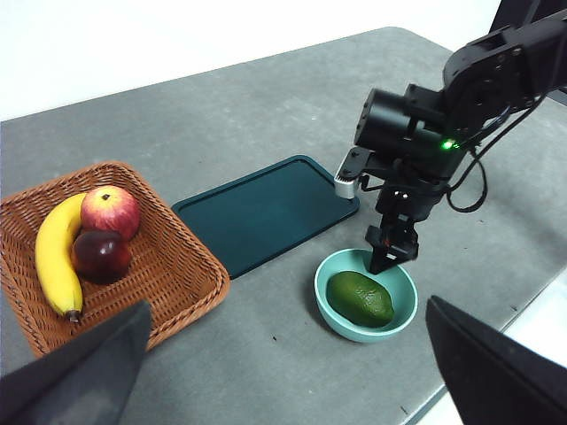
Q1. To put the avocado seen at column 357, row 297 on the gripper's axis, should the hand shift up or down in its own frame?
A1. down

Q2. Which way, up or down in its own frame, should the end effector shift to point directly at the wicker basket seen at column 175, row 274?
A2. down

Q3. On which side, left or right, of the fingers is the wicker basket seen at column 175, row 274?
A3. left

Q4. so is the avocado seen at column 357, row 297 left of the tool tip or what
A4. No.

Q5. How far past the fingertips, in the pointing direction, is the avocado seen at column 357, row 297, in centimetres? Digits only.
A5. 30.4

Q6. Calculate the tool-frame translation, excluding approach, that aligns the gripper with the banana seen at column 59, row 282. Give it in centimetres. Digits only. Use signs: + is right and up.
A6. (-25.6, -15.8)

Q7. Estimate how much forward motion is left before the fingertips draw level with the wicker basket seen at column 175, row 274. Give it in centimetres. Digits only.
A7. 34.7

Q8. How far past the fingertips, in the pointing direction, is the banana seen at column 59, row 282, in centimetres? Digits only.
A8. 28.7

